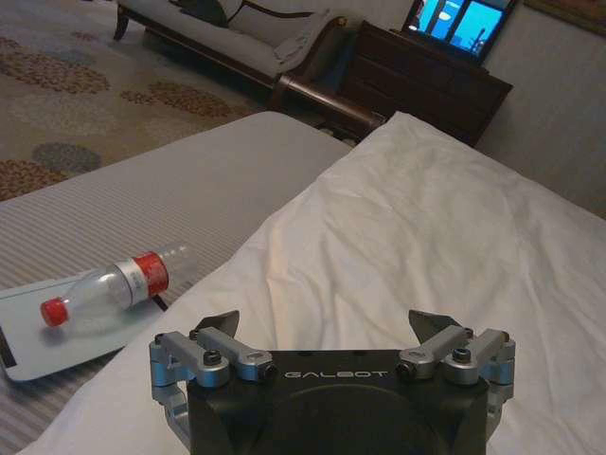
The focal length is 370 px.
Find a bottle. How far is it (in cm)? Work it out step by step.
Location: (115, 288)
Endpoints: (45, 320), (192, 251)
Apparent size = √((192 − 45)² + (320 − 251)²) = 162 px
True size ≈ 20.8 cm
Distance = focal length × true size ÷ apparent size = 370 × 20.8 ÷ 162 = 47.5 cm
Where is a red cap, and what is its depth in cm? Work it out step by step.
Location: (53, 310)
Endpoints: (48, 301), (60, 324)
Apparent size = √((60 − 48)² + (324 − 301)²) = 26 px
True size ≈ 3.1 cm
Distance = focal length × true size ÷ apparent size = 370 × 3.1 ÷ 26 = 44.1 cm
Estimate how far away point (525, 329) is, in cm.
51.5
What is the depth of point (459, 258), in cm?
62.6
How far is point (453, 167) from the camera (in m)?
1.100
